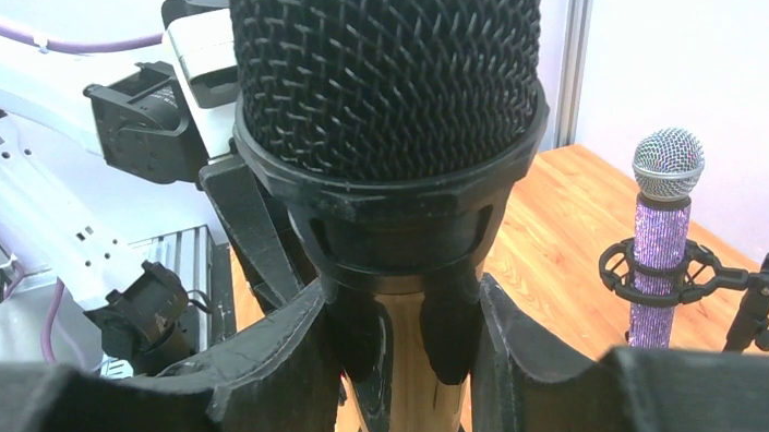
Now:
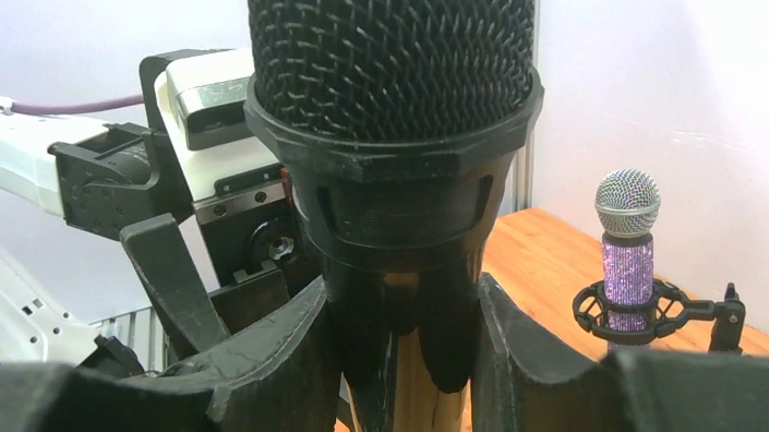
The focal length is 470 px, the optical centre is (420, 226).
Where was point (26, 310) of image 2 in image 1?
[80, 236]
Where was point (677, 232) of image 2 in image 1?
[727, 183]
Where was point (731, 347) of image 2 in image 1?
[759, 318]
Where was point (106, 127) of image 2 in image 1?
[138, 66]
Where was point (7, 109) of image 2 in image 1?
[43, 47]
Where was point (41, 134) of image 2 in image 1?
[77, 75]
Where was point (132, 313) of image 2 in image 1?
[178, 233]
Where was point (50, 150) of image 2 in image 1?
[85, 92]
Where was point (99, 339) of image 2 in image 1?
[146, 264]
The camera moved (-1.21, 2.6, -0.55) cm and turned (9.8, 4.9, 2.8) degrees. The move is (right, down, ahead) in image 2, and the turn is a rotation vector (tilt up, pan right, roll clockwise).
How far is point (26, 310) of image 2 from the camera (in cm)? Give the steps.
In image 1: (80, 236)
Lens distortion: small
Without the rotation = (80, 236) rotated by (-9.8, -4.9, -2.8) degrees = (9, 341)
Shift in y = 341 - 310 = 31 px
Pixels from centre = 341 - 226 = 115 px
Depth = (focal length * move down - pixels from centre * move ahead) / shift = (470 * 2.6 - 115 * (-0.55)) / 31 = (1222 - (-63.25)) / 31 = 1285.25 / 31 = 41.5 cm
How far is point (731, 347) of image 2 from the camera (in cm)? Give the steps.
In image 1: (759, 318)
Lens distortion: small
Without the rotation = (759, 318) rotated by (-9.8, -4.9, -2.8) degrees = (721, 381)
Shift in y = 381 - 347 = 34 px
Pixels from centre = 381 - 226 = 155 px
Depth = (focal length * move down - pixels from centre * move ahead) / shift = (470 * 2.6 - 155 * (-0.55)) / 34 = (1222 - (-85.25)) / 34 = 1307.25 / 34 = 38.4 cm
